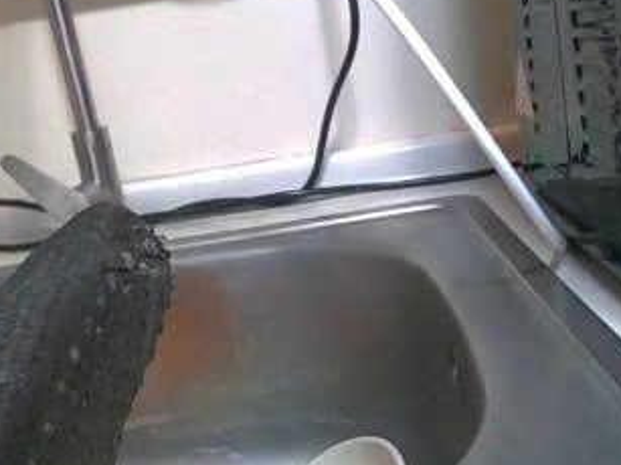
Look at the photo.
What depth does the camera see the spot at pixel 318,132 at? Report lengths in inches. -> Roughly 24.5 inches.
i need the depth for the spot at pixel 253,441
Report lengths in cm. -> Roughly 57.2 centimeters.
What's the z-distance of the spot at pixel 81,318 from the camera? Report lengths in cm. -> Roughly 7.9 centimeters.
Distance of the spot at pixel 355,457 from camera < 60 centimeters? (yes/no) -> Yes.
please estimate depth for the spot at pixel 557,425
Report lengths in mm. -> Roughly 280 millimeters.
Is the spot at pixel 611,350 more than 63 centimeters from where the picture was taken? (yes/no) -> No.
